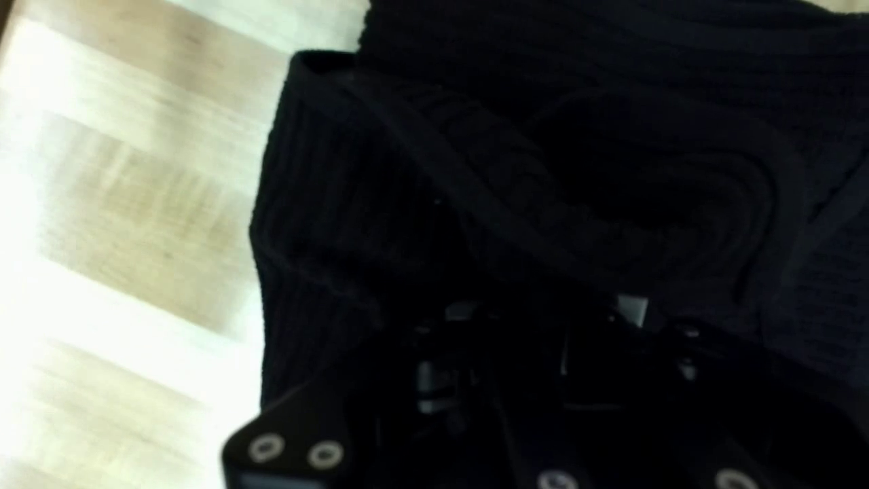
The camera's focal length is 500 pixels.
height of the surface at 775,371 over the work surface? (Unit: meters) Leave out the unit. 0.077
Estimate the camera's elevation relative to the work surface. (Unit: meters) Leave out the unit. 0.181
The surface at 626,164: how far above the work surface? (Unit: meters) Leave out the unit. 0.016
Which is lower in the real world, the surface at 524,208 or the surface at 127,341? surface at 127,341
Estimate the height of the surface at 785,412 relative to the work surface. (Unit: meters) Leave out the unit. 0.083
